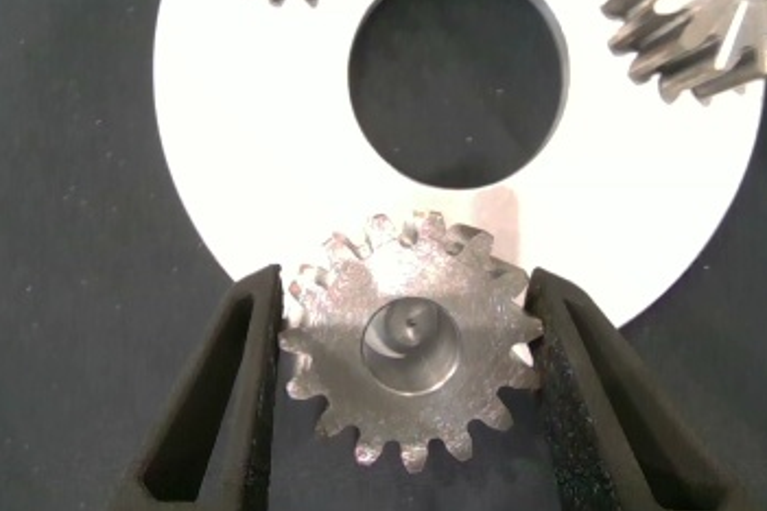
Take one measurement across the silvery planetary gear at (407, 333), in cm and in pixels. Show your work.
Physical size ≈ 3.7 cm
Edges: (334, 239), (475, 420)
Size in the image = √((475 - 334)² + (420 - 239)²) = 229 px
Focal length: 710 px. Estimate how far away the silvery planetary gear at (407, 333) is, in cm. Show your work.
Distance from the camera = focal length · physical size / size in the image = 710 · 3.7 / 229 = 11.5 cm
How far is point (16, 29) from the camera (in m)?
0.168
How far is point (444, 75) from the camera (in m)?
0.168
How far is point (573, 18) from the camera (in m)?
0.160
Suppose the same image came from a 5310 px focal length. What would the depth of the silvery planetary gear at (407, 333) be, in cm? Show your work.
Distance from the camera = focal length · physical size / size in the image = 5310 · 3.7 / 229 = 85.8 cm
